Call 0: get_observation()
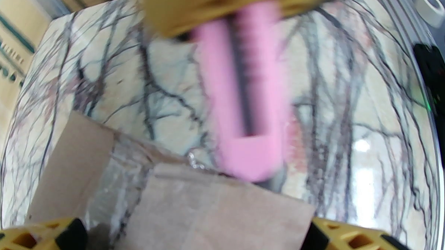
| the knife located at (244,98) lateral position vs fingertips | right: 2.2 centimetres |
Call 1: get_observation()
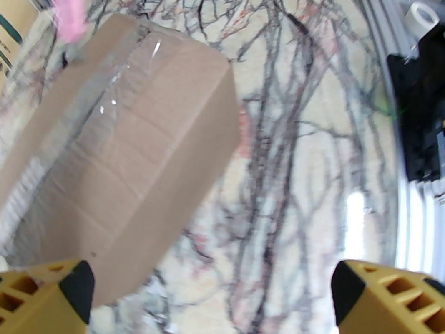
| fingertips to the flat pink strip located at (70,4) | 19.8 centimetres |
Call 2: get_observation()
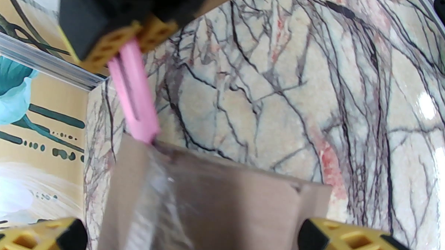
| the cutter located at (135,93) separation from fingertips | 7.9 centimetres |
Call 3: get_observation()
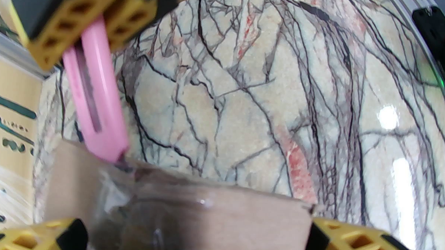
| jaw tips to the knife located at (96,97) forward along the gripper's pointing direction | 3.1 centimetres |
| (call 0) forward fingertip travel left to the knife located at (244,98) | 1.1 centimetres |
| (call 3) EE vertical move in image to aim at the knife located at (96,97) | up |
